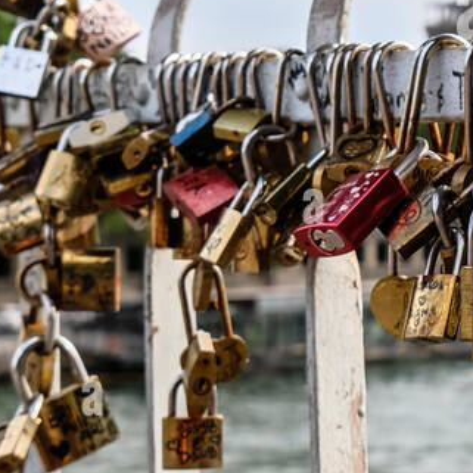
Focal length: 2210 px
Measured in 3D, the distance from pixel <289, 133> to the red padlock located at <358, 205> is 13 centimeters.
The red padlock located at <358, 205> lies at roughly 90 centimeters from the camera.
When pixel <349, 77> and pixel <59, 2> are compared by distance to the camera, the closer is pixel <349, 77>.
Pixel <289, 133> lies at roughly 102 centimeters from the camera.
